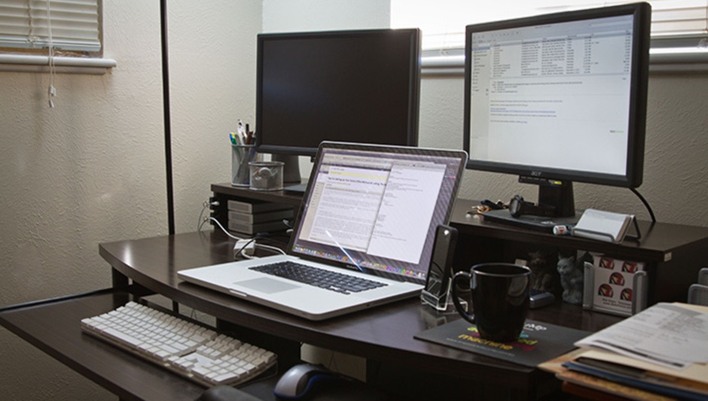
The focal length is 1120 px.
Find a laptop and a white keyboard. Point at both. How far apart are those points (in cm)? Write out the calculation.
Laptop: pixel (351, 233), depth ≈ 229.7 cm
White keyboard: pixel (180, 344), depth ≈ 210.3 cm
Gap in the image plane ≈ 38.2 cm
Depth gap = 229.7 - 210.3 = 19.4 cm
Total distance = √(gap in the image plane² + depth gap²) = √(38.2² + 19.4²) = 42.8 cm
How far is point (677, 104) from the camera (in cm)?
234.5
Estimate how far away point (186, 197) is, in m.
3.174
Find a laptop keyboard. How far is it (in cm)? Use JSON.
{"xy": [319, 277], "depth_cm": 221.0}
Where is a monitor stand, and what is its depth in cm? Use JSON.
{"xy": [530, 220], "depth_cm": 221.0}
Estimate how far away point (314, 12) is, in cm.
316.4
